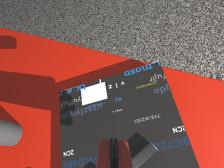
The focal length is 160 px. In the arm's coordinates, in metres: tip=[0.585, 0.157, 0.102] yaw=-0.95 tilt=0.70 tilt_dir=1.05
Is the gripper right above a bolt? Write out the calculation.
Bolt: pixel (143, 156)
Spot straight below the gripper: (130, 152)
Error right in the picture ≈ 0.017 m
Error up in the picture ≈ -0.004 m
Picture right, in the arm's axes = (cos(yaw), sin(yaw)) = (cos(-0.95), sin(-0.95)) = (0.582, -0.813)
Picture up, in the arm's axes = (-sin(yaw), cos(yaw)) = (0.813, 0.582)
Move = error right × picture right + error up × picture up = 0.017 × (0.582, -0.813) + (-0.004) × (0.813, 0.582) = (0.007, -0.016) m
Goal = tip + move = (0.585, 0.157) + (0.007, -0.016) = (0.592, 0.141) m
Length of the move = √(0.007² + (-0.016)²) = 0.017 m
Lined up (within 0.02 m)? 0.017 < 0.02, so yes
